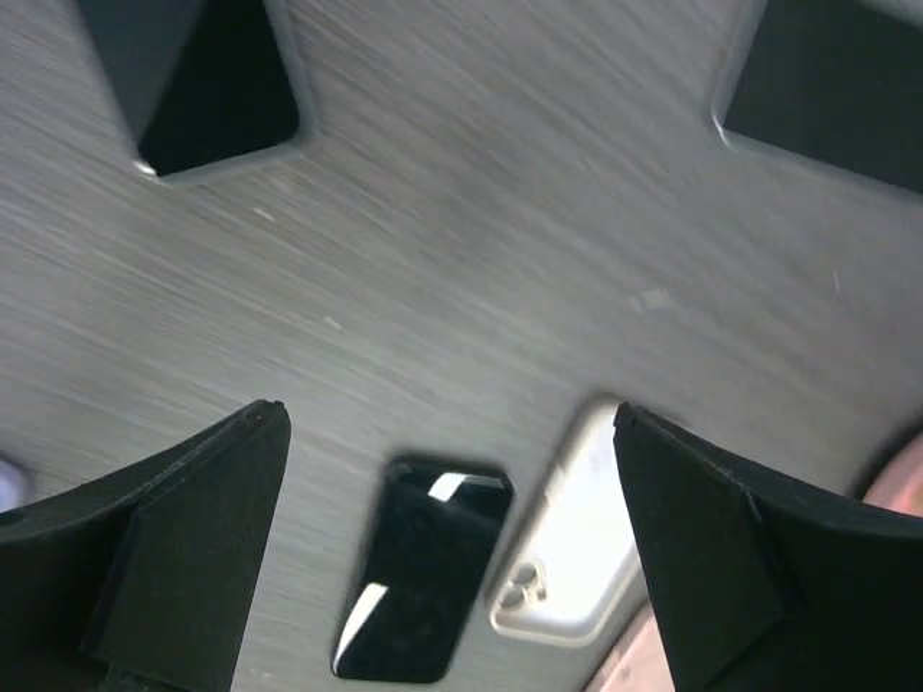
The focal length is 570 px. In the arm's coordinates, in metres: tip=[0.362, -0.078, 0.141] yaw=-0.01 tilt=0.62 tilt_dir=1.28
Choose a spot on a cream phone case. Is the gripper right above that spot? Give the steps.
Cream phone case: pixel (574, 562)
Where the gripper would land: (399, 313)
Offset right in the image: about 0.101 m
Offset up in the image: about -0.155 m
Image right, in the arm's axes = (cos(yaw), sin(yaw)) = (cos(-0.01), sin(-0.01)) = (1.000, -0.010)
Image up, in the arm's axes = (-sin(yaw), cos(yaw)) = (0.010, 1.000)
Move = offset right * image right + offset up * image up = 0.101 * (1.000, -0.010) + (-0.155) * (0.010, 1.000) = (0.099, -0.156) m
Target = tip + move = (0.362, -0.078) + (0.099, -0.156) = (0.461, -0.234) m
Length of the move = sqrt(0.099^2 + (-0.156)^2) = 0.185 m
Lined up (within 0.02 m)? 0.185 >= 0.02, so no
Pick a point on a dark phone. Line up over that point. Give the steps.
Dark phone: pixel (193, 68)
Where the gripper would land: (399, 313)
Offset right in the image: about -0.077 m
Offset up in the image: about 0.102 m
Image right, in the arm's axes = (cos(yaw), sin(yaw)) = (cos(-0.01), sin(-0.01)) = (1.000, -0.010)
Image up, in the arm's axes = (-sin(yaw), cos(yaw)) = (0.010, 1.000)
Move = offset right * image right + offset up * image up = -0.077 * (1.000, -0.010) + 0.102 * (0.010, 1.000) = (-0.076, 0.103) m
Target = tip + move = (0.362, -0.078) + (-0.076, 0.103) = (0.286, 0.025) m
Length of the move = sqrt((-0.076)^2 + 0.103^2) = 0.128 m
Already lined up (within 0.02 m)? 0.128 >= 0.02, so no
